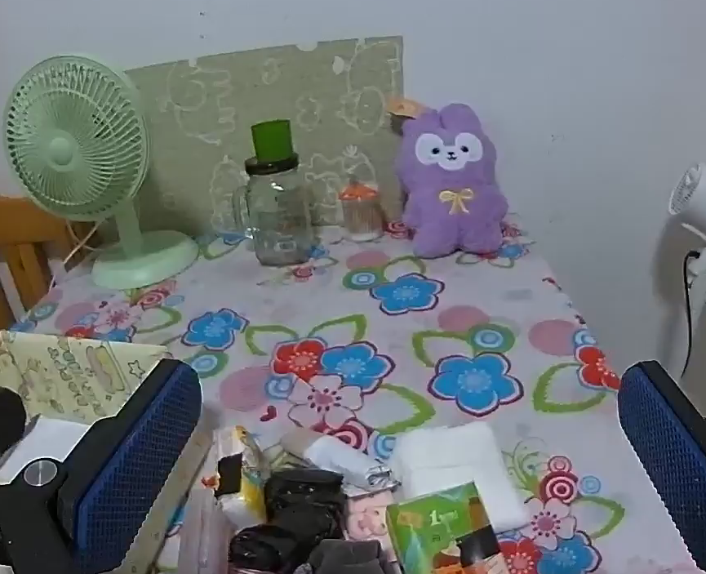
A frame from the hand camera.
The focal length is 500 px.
- nearest to cam (the spot at pixel (455, 15)|the spot at pixel (8, 157)): The spot at pixel (8, 157)
- the spot at pixel (320, 252) distance to camera: 700 millimetres
- nearer to lens (the spot at pixel (93, 372) / the spot at pixel (567, 514)): The spot at pixel (567, 514)
- camera-to-spot at pixel (478, 451) distance: 321 millimetres
- camera-to-spot at pixel (642, 140) distance: 702 millimetres
